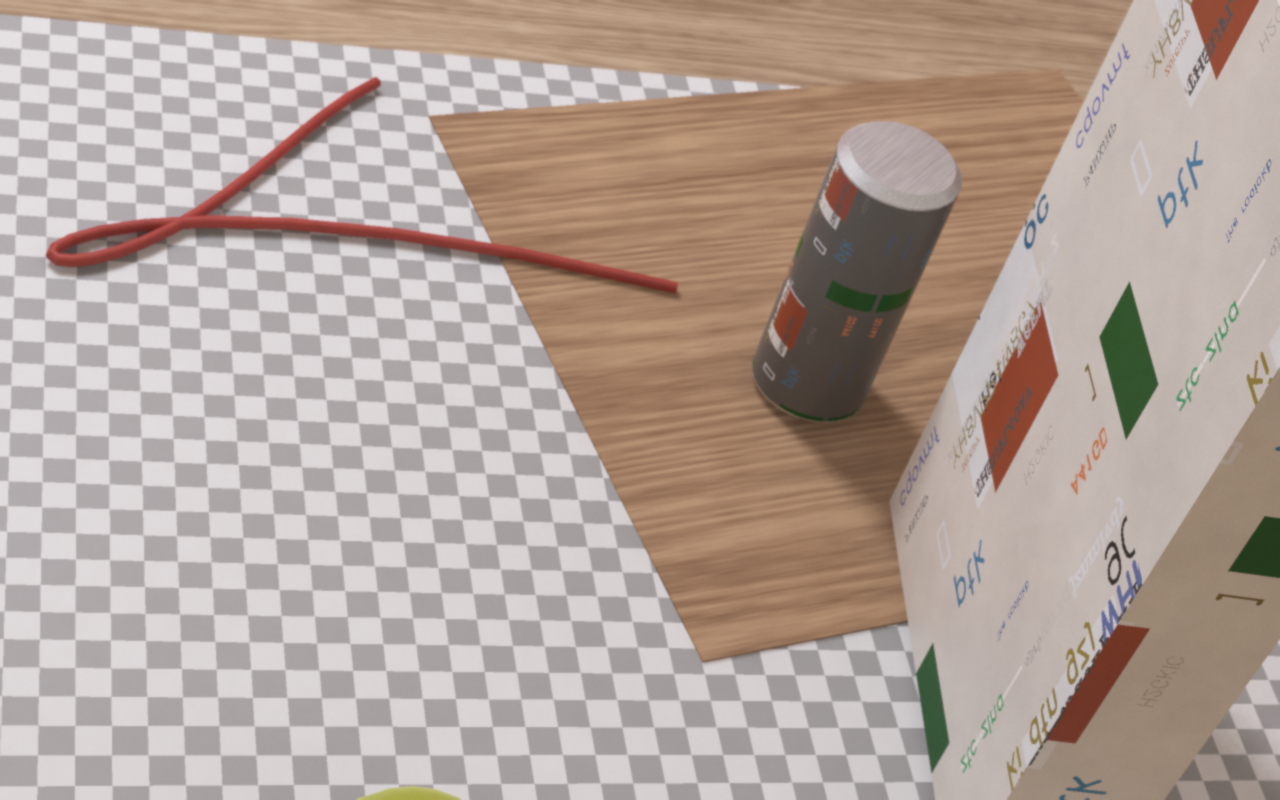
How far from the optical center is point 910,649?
0.904 meters

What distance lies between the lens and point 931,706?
87.0cm

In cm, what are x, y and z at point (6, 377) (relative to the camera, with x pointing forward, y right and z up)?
(88.7, -25.1, 0.9)

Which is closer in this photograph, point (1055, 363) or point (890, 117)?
point (1055, 363)

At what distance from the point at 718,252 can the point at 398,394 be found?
189mm

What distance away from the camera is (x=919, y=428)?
99.4 centimetres

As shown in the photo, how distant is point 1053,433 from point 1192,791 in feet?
0.624

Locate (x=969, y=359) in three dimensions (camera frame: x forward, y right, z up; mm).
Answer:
(883, 130, 16)

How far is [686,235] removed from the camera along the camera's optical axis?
1047mm

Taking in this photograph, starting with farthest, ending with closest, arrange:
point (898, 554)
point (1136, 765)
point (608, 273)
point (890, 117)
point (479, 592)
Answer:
1. point (890, 117)
2. point (608, 273)
3. point (898, 554)
4. point (479, 592)
5. point (1136, 765)

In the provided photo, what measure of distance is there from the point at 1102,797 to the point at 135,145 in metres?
0.511

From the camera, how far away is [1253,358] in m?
0.648

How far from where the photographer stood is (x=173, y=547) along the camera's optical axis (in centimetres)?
84.9

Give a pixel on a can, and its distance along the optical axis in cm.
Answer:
[855, 270], 91.3 cm

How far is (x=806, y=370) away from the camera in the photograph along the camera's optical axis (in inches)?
37.60

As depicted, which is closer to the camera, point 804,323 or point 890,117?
point 804,323

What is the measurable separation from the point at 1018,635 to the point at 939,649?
80mm

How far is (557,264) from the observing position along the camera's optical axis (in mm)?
1006
